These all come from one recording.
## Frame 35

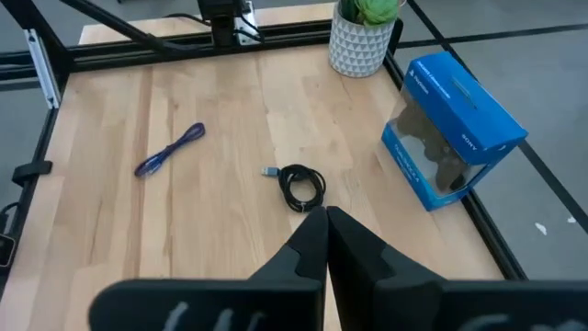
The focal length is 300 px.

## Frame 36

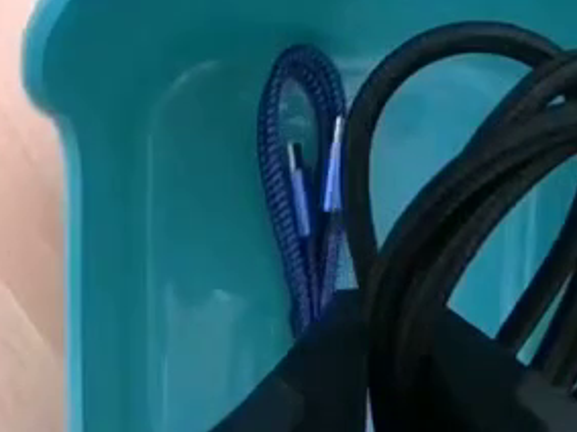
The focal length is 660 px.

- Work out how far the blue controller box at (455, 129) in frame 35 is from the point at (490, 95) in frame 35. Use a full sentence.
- The vector from the blue controller box at (455, 129) in frame 35 to the point at (490, 95) in frame 35 has a length of 7.1 cm.
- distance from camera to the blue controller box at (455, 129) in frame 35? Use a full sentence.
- In camera coordinates, the blue controller box at (455, 129) in frame 35 has a depth of 38.0 cm.
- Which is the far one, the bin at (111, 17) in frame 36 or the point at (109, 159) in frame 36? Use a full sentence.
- Of the bin at (111, 17) in frame 36 and the point at (109, 159) in frame 36, the one sitting further away is the point at (109, 159) in frame 36.
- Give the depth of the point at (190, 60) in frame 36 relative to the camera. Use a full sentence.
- In camera coordinates, the point at (190, 60) in frame 36 has a depth of 17.1 cm.
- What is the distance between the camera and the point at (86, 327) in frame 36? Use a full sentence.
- The z-distance from the camera to the point at (86, 327) in frame 36 is 13.2 cm.
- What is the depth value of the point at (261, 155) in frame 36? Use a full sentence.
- Measured from the camera, the point at (261, 155) in frame 36 is 17.4 cm away.
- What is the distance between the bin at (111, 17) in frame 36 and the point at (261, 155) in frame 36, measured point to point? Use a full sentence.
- The bin at (111, 17) in frame 36 and the point at (261, 155) in frame 36 sit about 6.8 cm from each other.
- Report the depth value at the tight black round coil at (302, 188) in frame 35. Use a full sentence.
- From the lens, the tight black round coil at (302, 188) in frame 35 is about 51.8 cm away.
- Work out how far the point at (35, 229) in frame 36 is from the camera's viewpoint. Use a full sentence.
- Looking through the camera, the point at (35, 229) in frame 36 is about 17.6 cm away.
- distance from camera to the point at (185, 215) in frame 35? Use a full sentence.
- The range from the camera to the point at (185, 215) in frame 35 is 48.5 cm.
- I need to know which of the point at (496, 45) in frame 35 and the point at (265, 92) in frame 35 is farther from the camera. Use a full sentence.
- Out of the point at (496, 45) in frame 35 and the point at (265, 92) in frame 35, the one further from the camera is the point at (496, 45) in frame 35.
